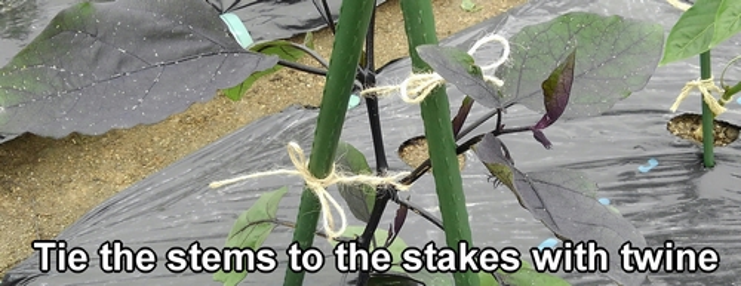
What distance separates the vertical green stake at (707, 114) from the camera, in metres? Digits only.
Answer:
1.027
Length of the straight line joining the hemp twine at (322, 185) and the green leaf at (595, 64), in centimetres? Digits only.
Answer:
17.1
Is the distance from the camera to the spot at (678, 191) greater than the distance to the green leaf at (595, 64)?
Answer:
yes
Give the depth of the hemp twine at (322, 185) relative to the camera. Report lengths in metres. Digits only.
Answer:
0.550
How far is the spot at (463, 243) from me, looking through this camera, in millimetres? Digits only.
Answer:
519
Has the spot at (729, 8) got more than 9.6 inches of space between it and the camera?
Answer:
yes
